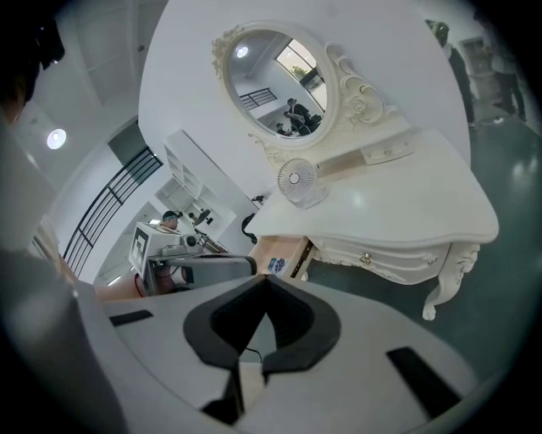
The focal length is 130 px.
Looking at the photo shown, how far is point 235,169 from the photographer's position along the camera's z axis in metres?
1.166

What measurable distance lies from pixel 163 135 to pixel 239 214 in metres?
1.801

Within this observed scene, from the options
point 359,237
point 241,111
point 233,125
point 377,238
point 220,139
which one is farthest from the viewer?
point 220,139

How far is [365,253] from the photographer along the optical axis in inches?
11.38

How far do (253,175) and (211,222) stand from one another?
6.749ft

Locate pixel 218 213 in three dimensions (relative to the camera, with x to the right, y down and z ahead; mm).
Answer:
(-798, -41, 1903)

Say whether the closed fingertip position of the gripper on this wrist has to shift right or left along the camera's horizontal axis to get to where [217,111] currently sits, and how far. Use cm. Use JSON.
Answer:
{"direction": "left", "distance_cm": 35.6}

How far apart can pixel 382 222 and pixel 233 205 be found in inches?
52.30

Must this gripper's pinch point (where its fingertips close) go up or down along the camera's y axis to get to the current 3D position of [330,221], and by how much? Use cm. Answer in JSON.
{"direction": "up", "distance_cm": 3.6}

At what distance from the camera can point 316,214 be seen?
1.373 ft

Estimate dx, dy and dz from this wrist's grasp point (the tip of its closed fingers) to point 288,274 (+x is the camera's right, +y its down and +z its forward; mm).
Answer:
(73, 150, 314)

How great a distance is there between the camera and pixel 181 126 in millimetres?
1056

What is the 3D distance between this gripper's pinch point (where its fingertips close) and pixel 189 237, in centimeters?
14.5

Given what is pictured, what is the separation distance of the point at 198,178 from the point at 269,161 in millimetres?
861

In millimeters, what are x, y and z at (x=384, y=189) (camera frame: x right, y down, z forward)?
(303, -70, 269)

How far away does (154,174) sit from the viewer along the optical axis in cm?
257.7

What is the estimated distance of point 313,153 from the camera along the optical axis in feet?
1.895

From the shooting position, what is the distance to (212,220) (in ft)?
8.866

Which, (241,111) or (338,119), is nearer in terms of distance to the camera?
(338,119)

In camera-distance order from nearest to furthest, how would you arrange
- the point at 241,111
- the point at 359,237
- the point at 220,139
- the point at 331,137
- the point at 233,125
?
the point at 359,237, the point at 331,137, the point at 241,111, the point at 233,125, the point at 220,139

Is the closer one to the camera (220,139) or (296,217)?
(296,217)

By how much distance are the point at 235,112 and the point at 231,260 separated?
80.9cm

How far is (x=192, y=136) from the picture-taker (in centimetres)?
109.4

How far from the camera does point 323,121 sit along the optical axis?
435 millimetres

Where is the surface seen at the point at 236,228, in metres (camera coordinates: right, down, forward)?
(-0.360, 0.138, 1.372)

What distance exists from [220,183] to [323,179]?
3.645 feet

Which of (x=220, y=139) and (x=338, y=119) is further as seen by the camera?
(x=220, y=139)
